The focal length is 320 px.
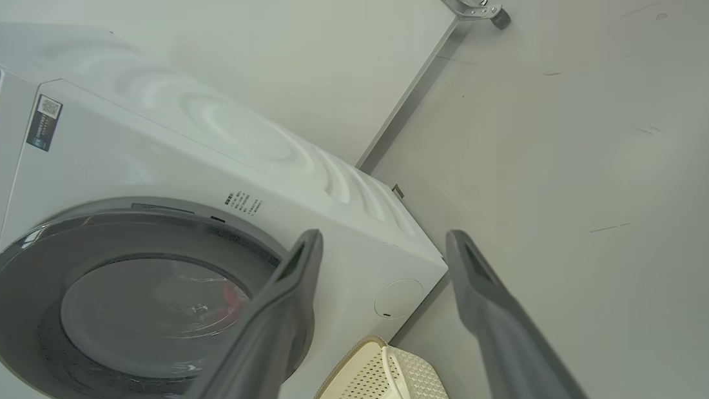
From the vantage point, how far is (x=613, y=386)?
1.136ft

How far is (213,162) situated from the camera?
0.417m

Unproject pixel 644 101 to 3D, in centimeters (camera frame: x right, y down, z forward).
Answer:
(45.5, -15.5, 46.6)

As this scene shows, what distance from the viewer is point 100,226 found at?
382 mm

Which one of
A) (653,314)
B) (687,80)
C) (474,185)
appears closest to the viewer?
(653,314)

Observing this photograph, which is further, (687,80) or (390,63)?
(390,63)

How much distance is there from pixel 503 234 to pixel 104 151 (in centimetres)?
61.2

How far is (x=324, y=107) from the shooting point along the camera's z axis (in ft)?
3.272

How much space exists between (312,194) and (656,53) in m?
0.606

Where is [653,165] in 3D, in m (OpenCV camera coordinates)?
(0.424, -0.048, 0.420)

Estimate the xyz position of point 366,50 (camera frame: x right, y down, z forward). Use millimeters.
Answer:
(36, -436, 942)

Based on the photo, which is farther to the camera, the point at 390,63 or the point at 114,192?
the point at 390,63

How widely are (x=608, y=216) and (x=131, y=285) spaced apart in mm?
747

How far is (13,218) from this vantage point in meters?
0.378

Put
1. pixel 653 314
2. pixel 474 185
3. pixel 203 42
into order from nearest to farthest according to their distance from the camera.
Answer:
pixel 653 314, pixel 474 185, pixel 203 42

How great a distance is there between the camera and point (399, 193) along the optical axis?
93.1 cm

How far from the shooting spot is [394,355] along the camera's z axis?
1.625ft

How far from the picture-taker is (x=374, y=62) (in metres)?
0.966

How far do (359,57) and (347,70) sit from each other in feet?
0.172

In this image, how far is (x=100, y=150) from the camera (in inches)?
14.61

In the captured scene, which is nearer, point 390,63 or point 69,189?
point 69,189

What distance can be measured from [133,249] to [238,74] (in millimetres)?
615

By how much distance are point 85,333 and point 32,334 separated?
68 mm
